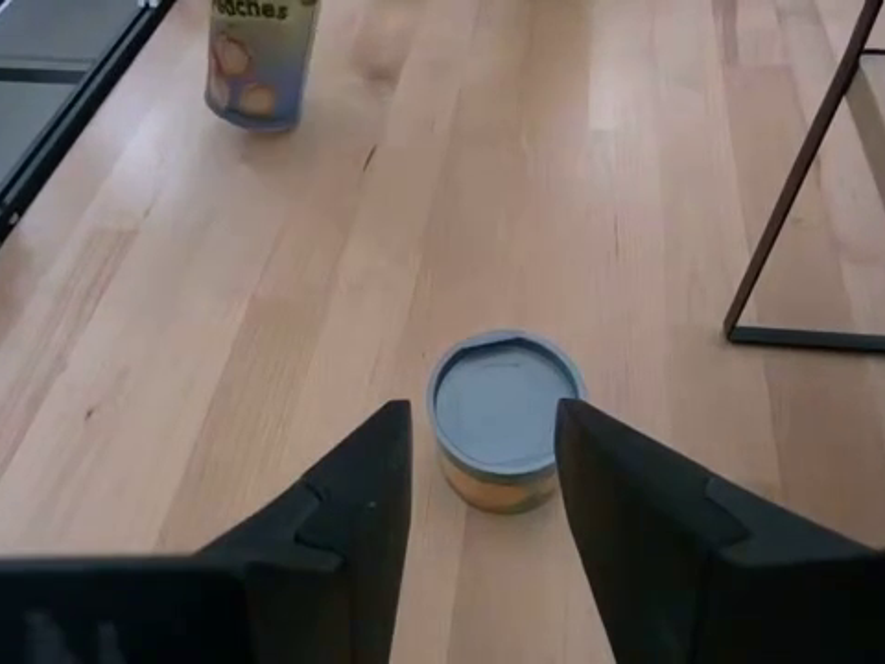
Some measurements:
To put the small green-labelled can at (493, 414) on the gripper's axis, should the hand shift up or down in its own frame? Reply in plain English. To aim directly at the small green-labelled can at (493, 414), the end effector must shift, in its own frame, down.
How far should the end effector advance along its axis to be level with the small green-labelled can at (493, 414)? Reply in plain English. Along the tool axis, the small green-labelled can at (493, 414) sits beyond the tool tip by 0.12 meters.
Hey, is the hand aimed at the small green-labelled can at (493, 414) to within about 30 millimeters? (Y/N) N
